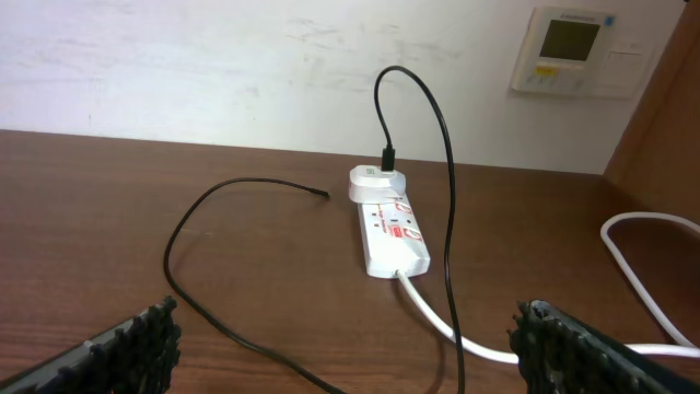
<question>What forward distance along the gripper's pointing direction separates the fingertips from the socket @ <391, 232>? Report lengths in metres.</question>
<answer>0.264m</answer>
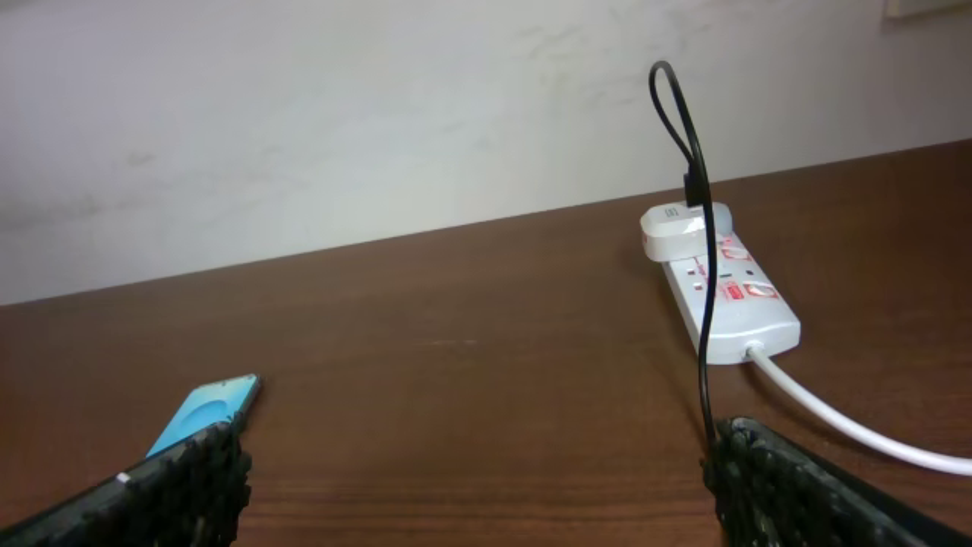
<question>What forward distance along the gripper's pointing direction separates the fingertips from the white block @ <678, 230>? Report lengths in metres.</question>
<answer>0.306m</answer>
